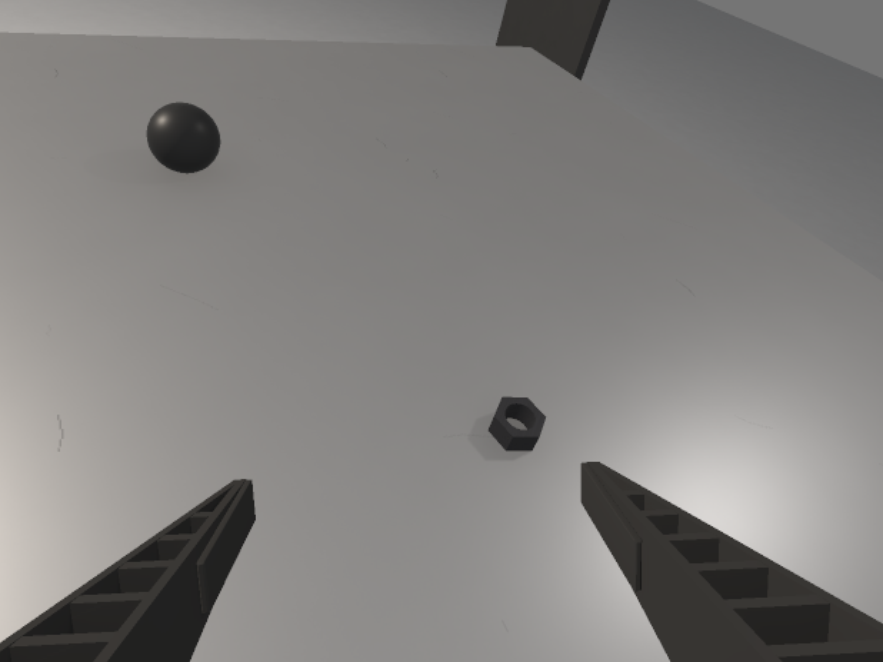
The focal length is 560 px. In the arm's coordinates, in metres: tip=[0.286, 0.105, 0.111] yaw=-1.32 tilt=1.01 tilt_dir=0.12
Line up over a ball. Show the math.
Ball: at (183, 137)
Where the gripper would land, going straight down: (377, 612)
Error right in the picture ≈ -0.114 m
Error up in the picture ≈ 0.227 m
Picture right, in the arm's axes = (cos(yaw), sin(yaw)) = (cos(-1.32), sin(-1.32)) = (0.248, -0.969)
Picture up, in the arm's axes = (-sin(yaw), cos(yaw)) = (0.969, 0.248)
Move = error right × picture right + error up × picture up = -0.114 × (0.248, -0.969) + 0.227 × (0.969, 0.248) = (0.192, 0.167) m
Target = tip + move = (0.286, 0.105) + (0.192, 0.167) = (0.478, 0.272) m
Length of the move = √(0.192² + 0.167²) = 0.254 m
Lined up before the move (within 0.02 m)? 0.254 ≥ 0.02, so no
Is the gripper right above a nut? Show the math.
Nut: at (522, 415)
Where the gripper would land, going straight down: (377, 612)
Error right in the picture ≈ 0.060 m
Error up in the picture ≈ 0.076 m
Picture right, in the arm's axes = (cos(yaw), sin(yaw)) = (cos(-1.32), sin(-1.32)) = (0.248, -0.969)
Picture up, in the arm's axes = (-sin(yaw), cos(yaw)) = (0.969, 0.248)
Move = error right × picture right + error up × picture up = 0.060 × (0.248, -0.969) + 0.076 × (0.969, 0.248) = (0.089, -0.039) m
Target = tip + move = (0.286, 0.105) + (0.089, -0.039) = (0.375, 0.066) m
Length of the move = √(0.089² + (-0.039)²) = 0.097 m
Lined up (within 0.02 m)? 0.097 ≥ 0.02, so no
